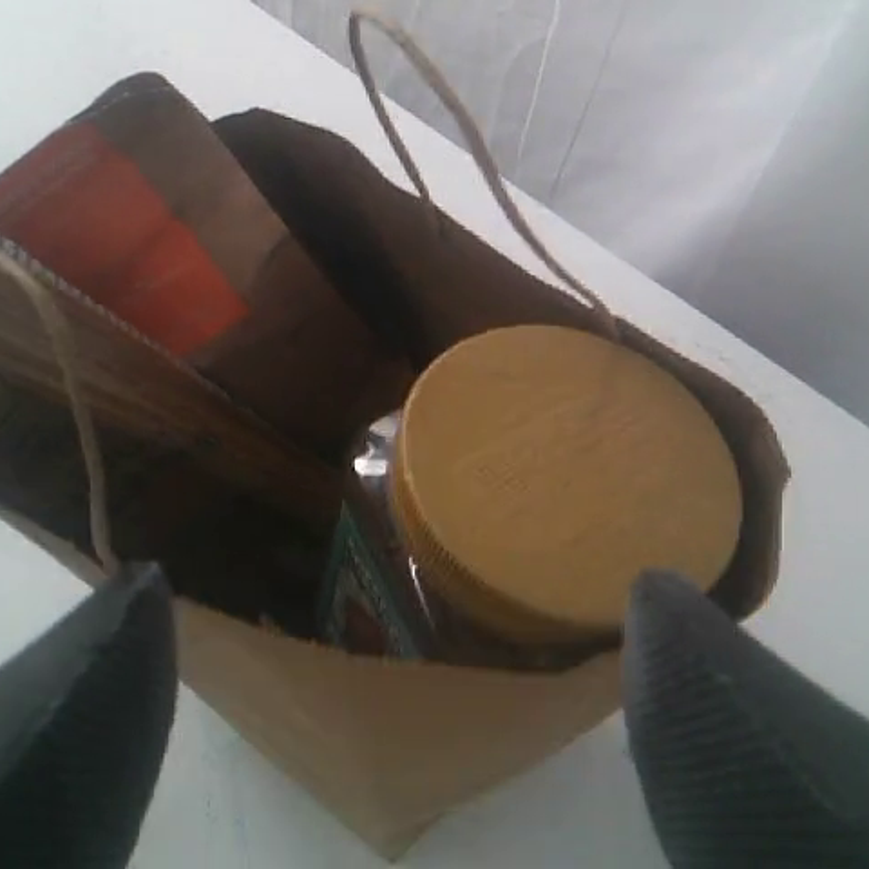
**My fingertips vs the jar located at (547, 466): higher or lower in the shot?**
lower

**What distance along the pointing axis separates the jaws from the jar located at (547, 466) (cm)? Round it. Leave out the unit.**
11

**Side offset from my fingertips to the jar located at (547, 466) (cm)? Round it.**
4 to the right

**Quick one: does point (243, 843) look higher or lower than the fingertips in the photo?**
lower

